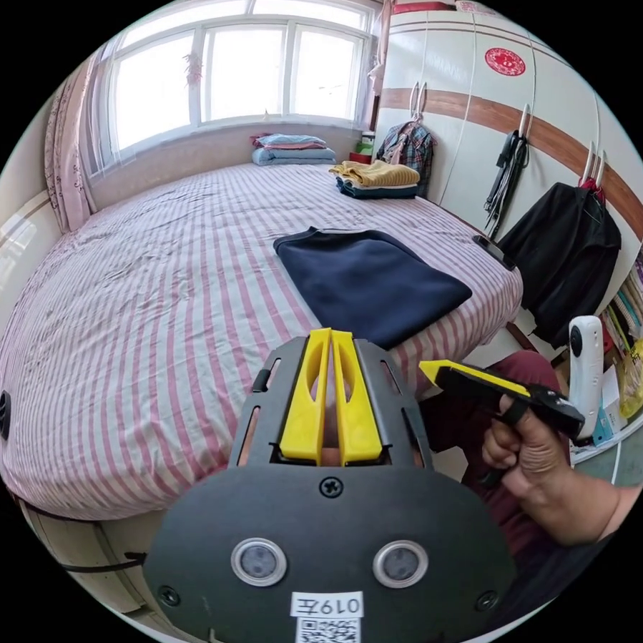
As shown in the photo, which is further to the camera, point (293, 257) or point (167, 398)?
point (293, 257)

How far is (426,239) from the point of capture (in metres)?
0.584

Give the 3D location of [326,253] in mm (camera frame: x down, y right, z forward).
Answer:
(-153, 11, 439)

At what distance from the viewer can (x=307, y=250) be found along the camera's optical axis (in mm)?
433

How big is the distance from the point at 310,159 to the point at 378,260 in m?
1.683

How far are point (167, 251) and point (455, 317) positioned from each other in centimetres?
80.7

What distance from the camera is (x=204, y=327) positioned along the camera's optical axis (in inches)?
12.63

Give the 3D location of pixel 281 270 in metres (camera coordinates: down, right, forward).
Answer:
(-0.114, -0.090, 0.439)

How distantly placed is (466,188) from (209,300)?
1.902 metres

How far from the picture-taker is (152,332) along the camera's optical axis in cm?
31.0

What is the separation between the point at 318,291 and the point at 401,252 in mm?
227

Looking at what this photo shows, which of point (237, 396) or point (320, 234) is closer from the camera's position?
point (237, 396)

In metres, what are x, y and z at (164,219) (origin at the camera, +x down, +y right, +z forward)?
(-0.465, -0.705, 0.678)

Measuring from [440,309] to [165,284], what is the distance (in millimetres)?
606

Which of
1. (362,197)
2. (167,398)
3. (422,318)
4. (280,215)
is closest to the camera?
(167,398)

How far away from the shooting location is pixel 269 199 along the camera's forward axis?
0.762m

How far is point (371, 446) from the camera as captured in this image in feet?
0.199

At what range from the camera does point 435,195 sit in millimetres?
1442

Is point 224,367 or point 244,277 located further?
point 244,277

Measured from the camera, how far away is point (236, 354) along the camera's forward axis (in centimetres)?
28.8

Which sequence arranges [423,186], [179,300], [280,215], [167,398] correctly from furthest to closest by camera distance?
[423,186], [280,215], [179,300], [167,398]

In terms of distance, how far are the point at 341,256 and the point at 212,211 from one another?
2.065ft

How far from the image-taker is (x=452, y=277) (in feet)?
1.191
